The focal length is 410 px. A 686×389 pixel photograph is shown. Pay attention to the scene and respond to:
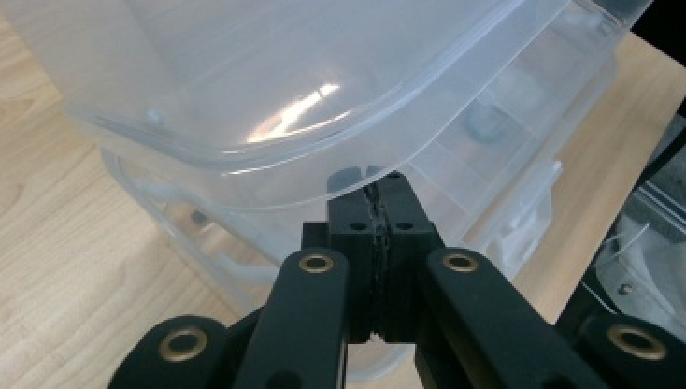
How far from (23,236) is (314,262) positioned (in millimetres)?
282

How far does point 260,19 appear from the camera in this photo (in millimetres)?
222

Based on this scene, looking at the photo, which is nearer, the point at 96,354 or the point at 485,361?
the point at 485,361

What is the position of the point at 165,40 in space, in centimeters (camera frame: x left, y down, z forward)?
(9.4, -8.1, 21.3)

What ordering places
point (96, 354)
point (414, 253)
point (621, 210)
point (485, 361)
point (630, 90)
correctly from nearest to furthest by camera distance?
point (485, 361)
point (414, 253)
point (96, 354)
point (621, 210)
point (630, 90)

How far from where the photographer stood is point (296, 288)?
71 millimetres

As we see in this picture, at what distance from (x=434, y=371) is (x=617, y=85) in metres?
0.49

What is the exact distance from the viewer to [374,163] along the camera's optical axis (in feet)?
0.50

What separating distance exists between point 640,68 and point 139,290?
556 mm

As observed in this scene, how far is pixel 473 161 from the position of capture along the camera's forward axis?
36.1 centimetres

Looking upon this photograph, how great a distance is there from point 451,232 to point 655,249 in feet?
0.67

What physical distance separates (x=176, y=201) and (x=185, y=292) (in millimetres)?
69

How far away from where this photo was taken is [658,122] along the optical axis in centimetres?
43.6

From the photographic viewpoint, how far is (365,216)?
0.10 meters

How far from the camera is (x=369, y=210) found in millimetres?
104

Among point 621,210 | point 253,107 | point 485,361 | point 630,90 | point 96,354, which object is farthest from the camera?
point 630,90

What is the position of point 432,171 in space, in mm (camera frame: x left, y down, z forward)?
(-76, -20, 348)

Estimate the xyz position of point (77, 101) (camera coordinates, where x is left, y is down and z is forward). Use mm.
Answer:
(198, -69, 298)

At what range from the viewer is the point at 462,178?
35.1cm

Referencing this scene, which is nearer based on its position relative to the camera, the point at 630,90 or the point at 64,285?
the point at 64,285

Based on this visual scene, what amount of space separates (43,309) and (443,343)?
0.908 ft

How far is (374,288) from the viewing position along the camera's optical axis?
91mm
